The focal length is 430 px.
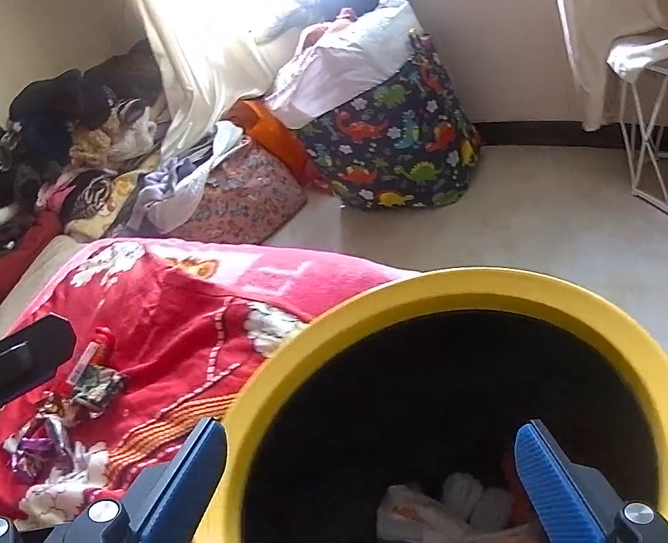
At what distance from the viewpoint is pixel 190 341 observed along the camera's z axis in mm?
367

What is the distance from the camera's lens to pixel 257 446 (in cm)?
24.8

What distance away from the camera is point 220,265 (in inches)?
18.49

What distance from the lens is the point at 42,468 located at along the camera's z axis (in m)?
0.316

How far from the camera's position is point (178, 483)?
3.30 inches

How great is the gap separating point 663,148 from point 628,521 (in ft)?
4.563

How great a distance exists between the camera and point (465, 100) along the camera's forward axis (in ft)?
4.400

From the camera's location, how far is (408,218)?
4.301ft

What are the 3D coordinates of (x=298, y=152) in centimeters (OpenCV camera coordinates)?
(-15.5, -50.4, 174.6)

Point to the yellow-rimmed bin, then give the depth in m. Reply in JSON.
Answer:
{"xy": [512, 286], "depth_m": 0.243}

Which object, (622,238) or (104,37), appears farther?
(104,37)

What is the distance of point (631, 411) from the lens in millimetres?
172

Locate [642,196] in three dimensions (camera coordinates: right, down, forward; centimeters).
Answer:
(82.7, -22.9, 91.7)

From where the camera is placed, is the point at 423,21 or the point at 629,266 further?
the point at 423,21

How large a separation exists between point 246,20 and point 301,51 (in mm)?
673

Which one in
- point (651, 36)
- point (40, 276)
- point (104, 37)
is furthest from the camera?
point (104, 37)

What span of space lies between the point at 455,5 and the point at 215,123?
3.351 ft

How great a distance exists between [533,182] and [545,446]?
1.258m
